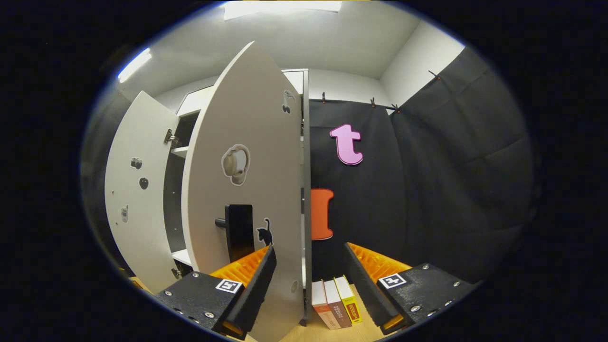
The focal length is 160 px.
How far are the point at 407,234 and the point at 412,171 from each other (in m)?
0.419

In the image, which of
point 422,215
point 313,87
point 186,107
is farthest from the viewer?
point 313,87

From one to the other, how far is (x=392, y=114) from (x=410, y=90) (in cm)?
69.0

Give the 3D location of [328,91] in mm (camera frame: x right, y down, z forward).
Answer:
(273, -1080, 1485)

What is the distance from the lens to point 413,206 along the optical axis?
685 mm

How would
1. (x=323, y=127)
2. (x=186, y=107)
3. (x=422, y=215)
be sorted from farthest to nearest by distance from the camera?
(x=323, y=127), (x=422, y=215), (x=186, y=107)

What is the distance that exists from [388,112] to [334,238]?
110.3cm

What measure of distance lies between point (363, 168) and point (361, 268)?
79.0 centimetres

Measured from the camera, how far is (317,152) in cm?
84.2

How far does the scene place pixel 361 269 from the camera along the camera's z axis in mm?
89

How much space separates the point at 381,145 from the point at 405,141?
7.02 inches

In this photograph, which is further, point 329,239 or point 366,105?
point 366,105

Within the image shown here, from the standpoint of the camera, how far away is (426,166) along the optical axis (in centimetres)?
64.0

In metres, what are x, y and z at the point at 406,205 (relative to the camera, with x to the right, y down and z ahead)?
(0.605, 0.207, 0.736)

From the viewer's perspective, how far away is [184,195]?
10.2cm

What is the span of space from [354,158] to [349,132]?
19.7 centimetres

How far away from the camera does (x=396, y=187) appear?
0.769 meters

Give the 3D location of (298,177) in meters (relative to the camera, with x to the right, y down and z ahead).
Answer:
(-0.014, 0.007, 0.348)

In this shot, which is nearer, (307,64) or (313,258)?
(313,258)

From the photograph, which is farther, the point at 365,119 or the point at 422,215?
the point at 365,119

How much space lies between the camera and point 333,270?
0.689m

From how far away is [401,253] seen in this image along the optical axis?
645 mm

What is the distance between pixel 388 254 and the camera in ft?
2.167
